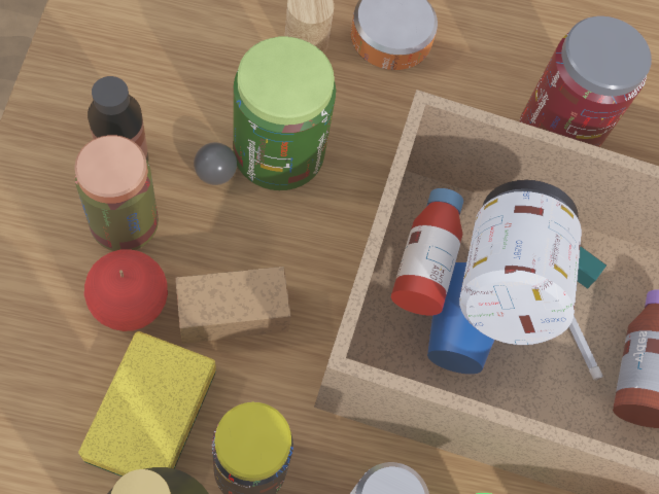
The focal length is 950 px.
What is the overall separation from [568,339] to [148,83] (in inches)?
18.43

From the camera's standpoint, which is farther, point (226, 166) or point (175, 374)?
point (226, 166)

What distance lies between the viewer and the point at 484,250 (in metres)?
0.727

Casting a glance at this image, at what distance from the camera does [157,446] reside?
2.480 ft

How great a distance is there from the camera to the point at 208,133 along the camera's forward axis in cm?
91.0

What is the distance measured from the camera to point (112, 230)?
803 millimetres

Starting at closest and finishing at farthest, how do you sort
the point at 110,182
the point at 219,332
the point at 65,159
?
the point at 110,182, the point at 219,332, the point at 65,159

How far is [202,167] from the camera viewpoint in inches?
33.78

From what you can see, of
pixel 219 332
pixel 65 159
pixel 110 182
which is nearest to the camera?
pixel 110 182

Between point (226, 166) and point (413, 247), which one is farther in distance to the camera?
point (226, 166)

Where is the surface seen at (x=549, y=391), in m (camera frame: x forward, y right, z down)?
(0.835, 0.194, 0.128)

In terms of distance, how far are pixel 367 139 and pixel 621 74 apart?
246mm

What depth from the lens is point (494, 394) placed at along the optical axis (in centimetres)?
82.9

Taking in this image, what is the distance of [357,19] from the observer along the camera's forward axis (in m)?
0.939

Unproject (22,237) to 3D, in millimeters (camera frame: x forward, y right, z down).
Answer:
(849, -276, -9)

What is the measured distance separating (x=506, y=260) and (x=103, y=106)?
0.351 meters

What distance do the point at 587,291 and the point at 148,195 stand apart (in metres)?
0.409

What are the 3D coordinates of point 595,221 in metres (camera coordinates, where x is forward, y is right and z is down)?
(0.889, 0.250, -0.024)

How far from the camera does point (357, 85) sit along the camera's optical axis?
948 mm

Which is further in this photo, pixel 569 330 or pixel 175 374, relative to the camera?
pixel 569 330

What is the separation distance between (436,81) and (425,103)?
0.536ft

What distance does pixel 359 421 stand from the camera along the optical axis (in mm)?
807

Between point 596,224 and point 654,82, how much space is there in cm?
19.6
